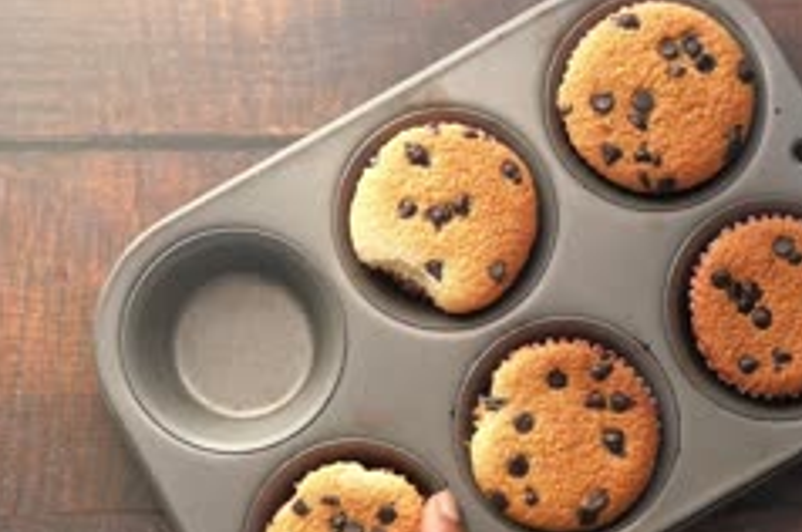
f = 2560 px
The distance separating the metal baking tray near <406, 372> and the chocolate chip muffin near <658, 99> is roughly 12.6 centimetres.
The range from the camera to the metal baking tray near <406, 372> is 85.8 centimetres.
In this image, the depth of the chocolate chip muffin near <658, 99> is roughly 86.7 centimetres.
In reality, the chocolate chip muffin near <658, 99> is 6.6 centimetres wide.
